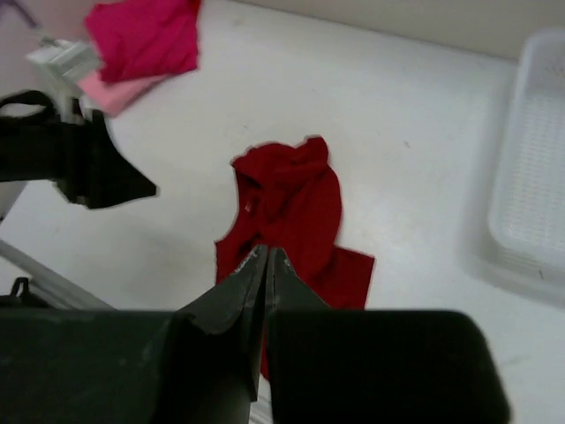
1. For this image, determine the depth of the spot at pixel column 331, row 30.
0.716 meters
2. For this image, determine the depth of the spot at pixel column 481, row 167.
0.571 meters
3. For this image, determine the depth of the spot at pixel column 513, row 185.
0.545 meters
